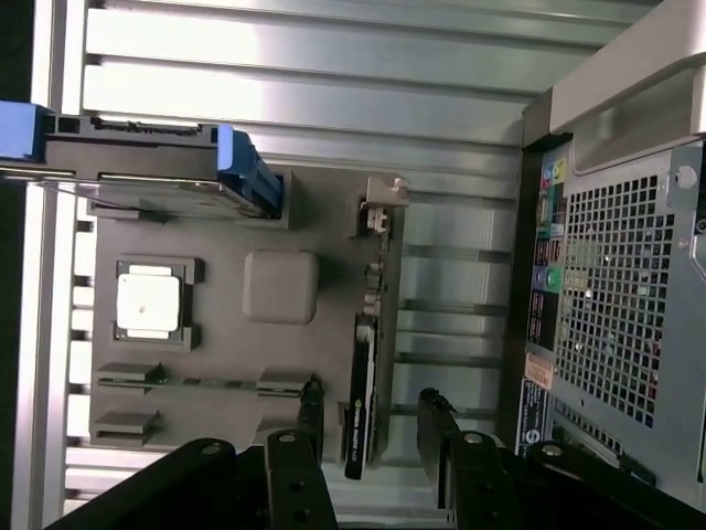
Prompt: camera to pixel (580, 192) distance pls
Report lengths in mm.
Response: The depth is 253 mm.

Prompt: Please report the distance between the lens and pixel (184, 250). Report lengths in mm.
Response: Somewhere near 309 mm.

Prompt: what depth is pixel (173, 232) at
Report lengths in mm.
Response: That's 308 mm.

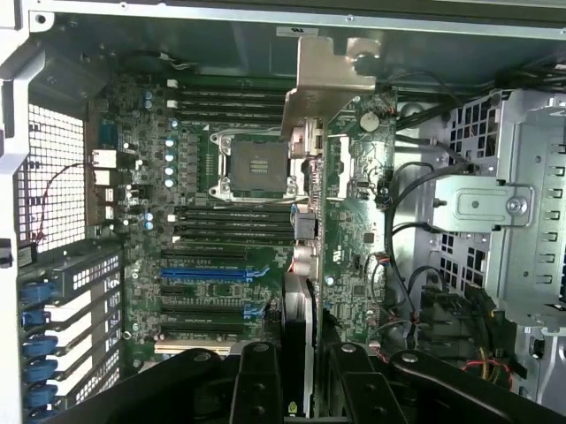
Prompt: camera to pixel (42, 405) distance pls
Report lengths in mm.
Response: The depth is 267 mm.

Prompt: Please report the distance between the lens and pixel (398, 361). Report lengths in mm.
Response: Somewhere near 99 mm.

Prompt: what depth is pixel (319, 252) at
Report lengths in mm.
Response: That's 141 mm.

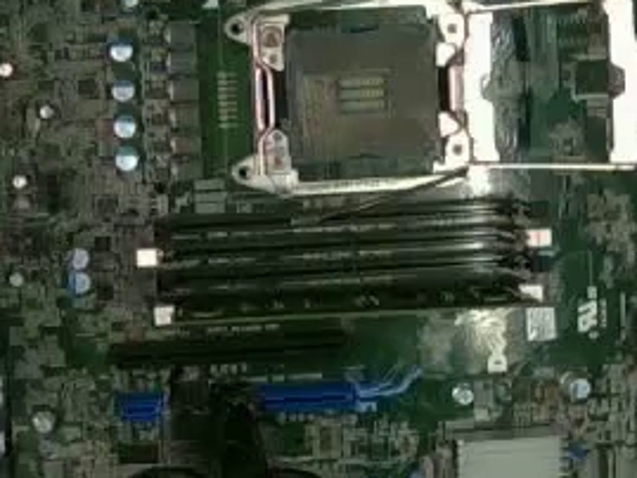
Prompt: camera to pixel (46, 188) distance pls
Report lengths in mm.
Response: The depth is 345 mm.

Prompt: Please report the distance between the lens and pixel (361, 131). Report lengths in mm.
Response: Somewhere near 365 mm.

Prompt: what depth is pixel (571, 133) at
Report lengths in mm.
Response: That's 381 mm.

